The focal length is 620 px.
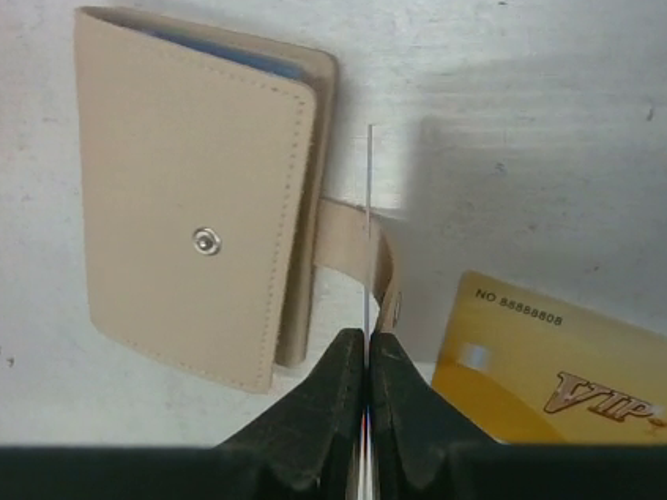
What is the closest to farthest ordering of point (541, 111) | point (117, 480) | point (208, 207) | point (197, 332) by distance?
point (117, 480) → point (541, 111) → point (208, 207) → point (197, 332)

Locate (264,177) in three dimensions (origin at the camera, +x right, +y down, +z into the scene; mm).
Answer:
(-18, -19, 167)

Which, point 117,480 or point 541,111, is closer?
point 117,480

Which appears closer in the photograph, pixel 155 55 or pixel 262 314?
pixel 155 55

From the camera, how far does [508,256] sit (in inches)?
6.59

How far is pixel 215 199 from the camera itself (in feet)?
0.577

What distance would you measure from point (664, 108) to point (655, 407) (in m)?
0.083

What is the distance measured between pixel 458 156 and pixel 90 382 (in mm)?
184

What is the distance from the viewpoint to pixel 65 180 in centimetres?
22.2

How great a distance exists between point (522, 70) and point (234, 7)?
0.080 meters

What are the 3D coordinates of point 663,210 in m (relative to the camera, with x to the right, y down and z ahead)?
(0.081, -0.010, 0.146)

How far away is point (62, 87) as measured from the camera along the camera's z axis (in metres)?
0.207

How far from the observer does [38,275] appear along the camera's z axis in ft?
0.814

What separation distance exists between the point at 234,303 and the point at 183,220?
0.029m

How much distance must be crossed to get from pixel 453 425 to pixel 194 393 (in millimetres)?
171

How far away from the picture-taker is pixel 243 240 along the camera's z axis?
17.8 cm

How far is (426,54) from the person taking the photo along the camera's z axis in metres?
0.156

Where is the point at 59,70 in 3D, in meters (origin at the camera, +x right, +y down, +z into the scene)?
(-0.087, -0.057, 0.205)

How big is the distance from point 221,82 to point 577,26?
87 mm

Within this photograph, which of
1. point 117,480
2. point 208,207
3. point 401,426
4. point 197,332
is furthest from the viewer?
point 197,332

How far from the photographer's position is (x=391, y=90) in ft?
0.534

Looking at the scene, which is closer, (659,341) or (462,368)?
(659,341)

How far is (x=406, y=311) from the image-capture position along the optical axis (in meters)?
0.187
